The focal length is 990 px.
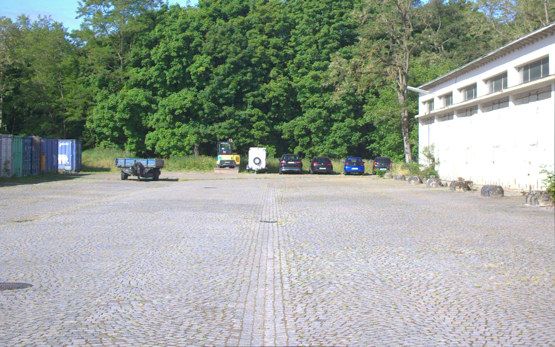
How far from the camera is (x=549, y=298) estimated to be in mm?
10112

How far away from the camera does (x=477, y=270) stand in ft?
41.7

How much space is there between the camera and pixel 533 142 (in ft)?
123

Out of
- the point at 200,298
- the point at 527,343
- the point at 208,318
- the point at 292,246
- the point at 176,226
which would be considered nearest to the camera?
the point at 527,343

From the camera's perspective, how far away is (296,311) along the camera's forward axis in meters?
9.78

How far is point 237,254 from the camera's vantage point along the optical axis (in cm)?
1560

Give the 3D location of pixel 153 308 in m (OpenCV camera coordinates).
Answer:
(-1.21, 1.36, 9.77)

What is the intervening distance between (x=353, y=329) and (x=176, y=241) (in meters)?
9.20

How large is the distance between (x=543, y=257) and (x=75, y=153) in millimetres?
66588

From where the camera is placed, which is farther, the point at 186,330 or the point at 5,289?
the point at 5,289

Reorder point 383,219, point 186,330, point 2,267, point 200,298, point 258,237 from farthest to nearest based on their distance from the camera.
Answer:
point 383,219, point 258,237, point 2,267, point 200,298, point 186,330

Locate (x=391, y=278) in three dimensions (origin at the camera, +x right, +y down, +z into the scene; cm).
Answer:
(141, 131, 1204)

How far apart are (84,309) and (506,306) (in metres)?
4.13

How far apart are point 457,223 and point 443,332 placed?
13400 millimetres

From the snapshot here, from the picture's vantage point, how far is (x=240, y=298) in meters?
10.7

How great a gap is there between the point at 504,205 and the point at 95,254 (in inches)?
635

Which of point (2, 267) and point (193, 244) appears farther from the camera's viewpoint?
point (193, 244)

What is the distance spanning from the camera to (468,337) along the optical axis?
816 cm

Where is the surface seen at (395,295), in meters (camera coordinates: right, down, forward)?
(1.29, 1.34, 10.66)

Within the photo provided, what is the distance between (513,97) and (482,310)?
32169 mm

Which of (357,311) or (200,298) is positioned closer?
(357,311)

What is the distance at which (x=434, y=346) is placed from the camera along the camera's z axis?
7842 millimetres

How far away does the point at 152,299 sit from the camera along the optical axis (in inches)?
409
